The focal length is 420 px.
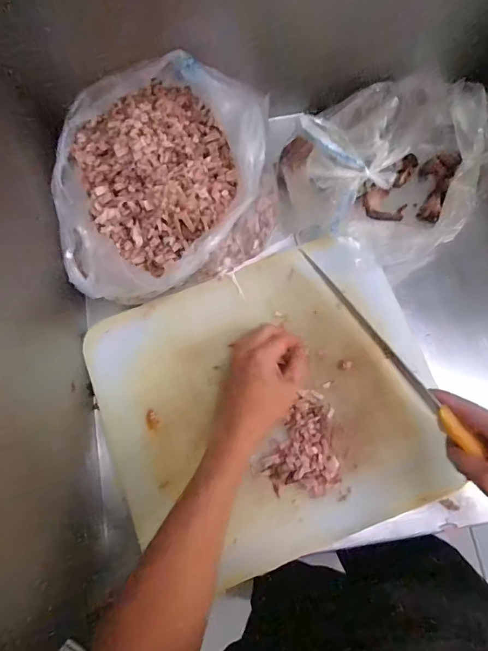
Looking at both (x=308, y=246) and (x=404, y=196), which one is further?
(x=404, y=196)

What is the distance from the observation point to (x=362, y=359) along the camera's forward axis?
51.3 centimetres

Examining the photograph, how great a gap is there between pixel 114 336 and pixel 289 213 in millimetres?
285

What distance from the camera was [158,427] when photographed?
0.499 meters

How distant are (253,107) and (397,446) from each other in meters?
0.424

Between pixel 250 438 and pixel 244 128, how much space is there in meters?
0.342

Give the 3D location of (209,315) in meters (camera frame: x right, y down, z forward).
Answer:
(-0.045, -0.012, 0.539)

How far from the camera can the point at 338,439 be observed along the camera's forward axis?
495 millimetres

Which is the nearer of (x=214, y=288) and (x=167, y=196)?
(x=167, y=196)

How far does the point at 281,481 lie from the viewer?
0.488 metres

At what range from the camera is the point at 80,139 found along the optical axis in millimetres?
542

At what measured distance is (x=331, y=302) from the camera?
1.727 feet

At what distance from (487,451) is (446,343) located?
0.191m

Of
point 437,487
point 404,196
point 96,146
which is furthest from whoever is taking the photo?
point 404,196

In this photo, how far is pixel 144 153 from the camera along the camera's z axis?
488 mm

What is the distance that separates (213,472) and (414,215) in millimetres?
434

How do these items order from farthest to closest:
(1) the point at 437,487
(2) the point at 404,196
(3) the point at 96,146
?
(2) the point at 404,196
(3) the point at 96,146
(1) the point at 437,487

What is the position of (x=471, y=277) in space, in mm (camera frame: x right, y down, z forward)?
(291, -62, 533)

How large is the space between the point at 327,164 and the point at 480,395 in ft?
1.161

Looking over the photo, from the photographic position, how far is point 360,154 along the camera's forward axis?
491mm

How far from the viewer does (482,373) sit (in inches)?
21.35

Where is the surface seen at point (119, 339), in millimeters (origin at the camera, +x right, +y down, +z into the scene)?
(-157, 18, 525)
